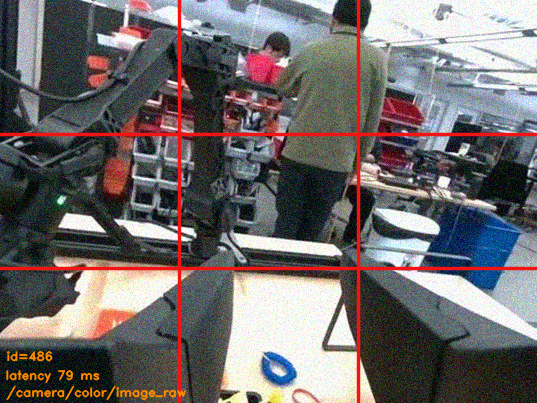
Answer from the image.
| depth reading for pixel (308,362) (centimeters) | 52.8 |
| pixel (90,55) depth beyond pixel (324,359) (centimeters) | 180.6 |
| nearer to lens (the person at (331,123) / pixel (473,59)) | person at (331,123) |
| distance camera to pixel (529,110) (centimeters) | 504.4 |
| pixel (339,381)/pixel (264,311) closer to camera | pixel (339,381) |
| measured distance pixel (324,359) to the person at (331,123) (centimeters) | 126.0 |
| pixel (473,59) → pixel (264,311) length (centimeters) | 541.8 |
